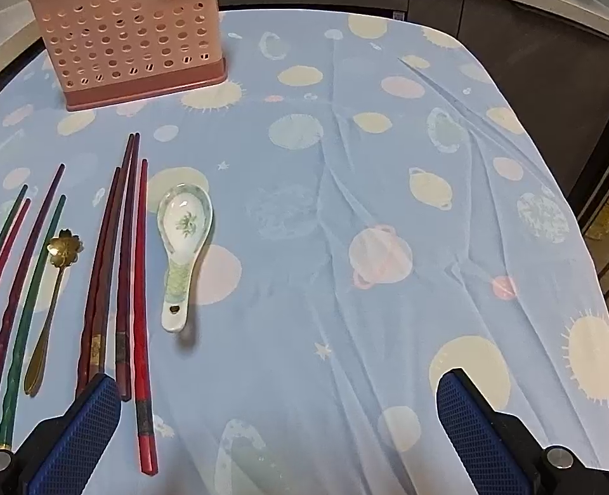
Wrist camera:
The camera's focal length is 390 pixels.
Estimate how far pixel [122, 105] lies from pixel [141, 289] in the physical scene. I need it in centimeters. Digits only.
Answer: 23.7
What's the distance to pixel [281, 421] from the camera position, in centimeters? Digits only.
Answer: 18.3
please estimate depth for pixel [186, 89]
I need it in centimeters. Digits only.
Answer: 37.3
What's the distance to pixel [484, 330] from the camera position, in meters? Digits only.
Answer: 0.216
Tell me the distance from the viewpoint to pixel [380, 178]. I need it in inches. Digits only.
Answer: 11.4
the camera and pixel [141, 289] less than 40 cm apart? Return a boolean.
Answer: True
